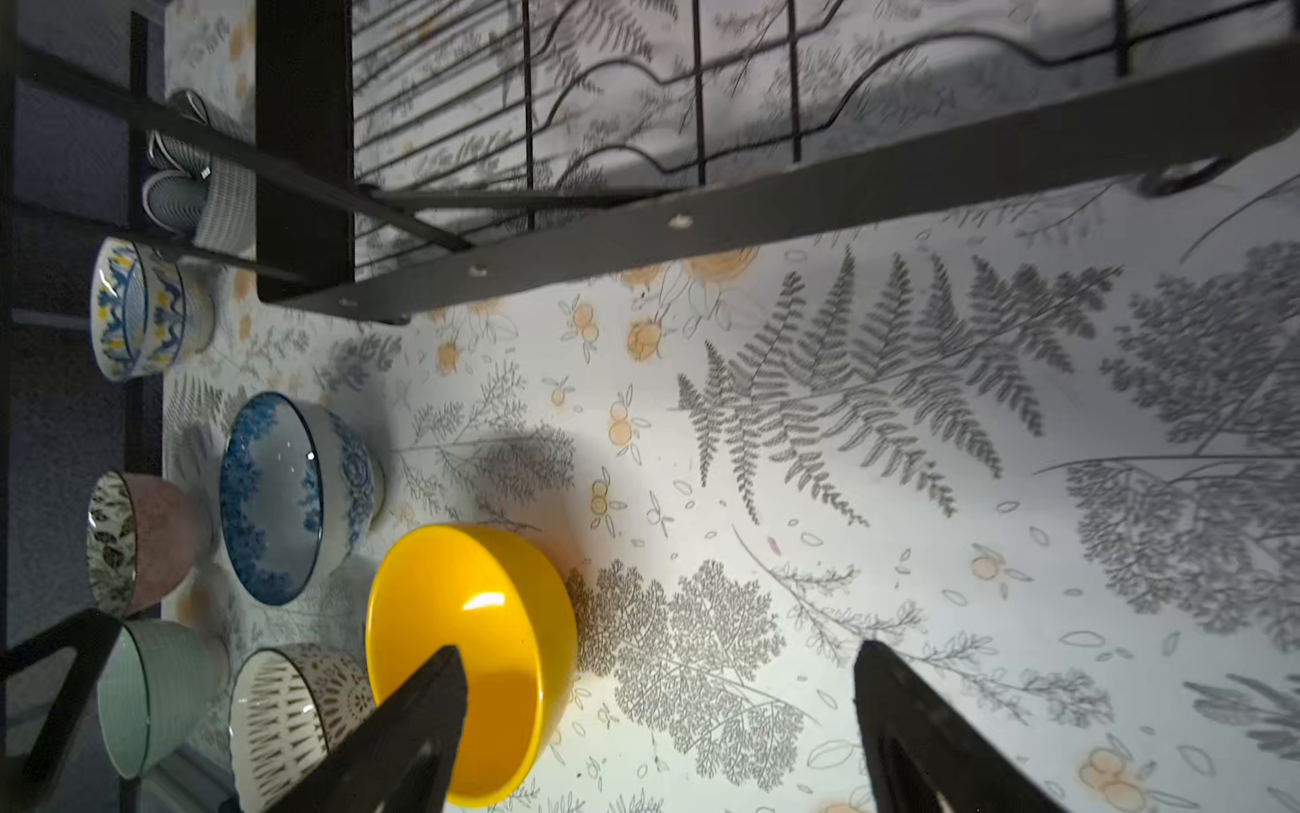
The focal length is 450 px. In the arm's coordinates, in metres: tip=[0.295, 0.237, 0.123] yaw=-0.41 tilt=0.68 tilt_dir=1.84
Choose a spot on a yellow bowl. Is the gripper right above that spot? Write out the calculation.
Yellow bowl: pixel (458, 597)
Where the gripper would land: (779, 550)
Offset right in the image ≈ -0.169 m
Offset up in the image ≈ -0.038 m
Image right, in the arm's axes = (cos(yaw), sin(yaw)) = (cos(-0.41), sin(-0.41)) = (0.917, -0.399)
Image up, in the arm's axes = (-sin(yaw), cos(yaw)) = (0.399, 0.917)
Move = offset right * image right + offset up * image up = -0.169 * (0.917, -0.399) + (-0.038) * (0.399, 0.917) = (-0.170, 0.033) m
Target = tip + move = (0.295, 0.237) + (-0.170, 0.033) = (0.125, 0.270) m
Distance to move = sqrt((-0.170)^2 + 0.033^2) = 0.173 m
Lined up (within 0.02 m)? 0.173 >= 0.02, so no
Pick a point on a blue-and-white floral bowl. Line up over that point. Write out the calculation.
Blue-and-white floral bowl: pixel (282, 492)
Where the gripper would land: (779, 550)
Offset right in the image ≈ -0.330 m
Offset up in the image ≈ 0.007 m
Image right, in the arm's axes = (cos(yaw), sin(yaw)) = (cos(-0.41), sin(-0.41)) = (0.917, -0.399)
Image up, in the arm's axes = (-sin(yaw), cos(yaw)) = (0.399, 0.917)
Move = offset right * image right + offset up * image up = -0.330 * (0.917, -0.399) + 0.007 * (0.399, 0.917) = (-0.300, 0.138) m
Target = tip + move = (0.295, 0.237) + (-0.300, 0.138) = (-0.005, 0.375) m
Distance to move = sqrt((-0.300)^2 + 0.138^2) = 0.330 m
Already lined up (within 0.02 m)? 0.330 >= 0.02, so no
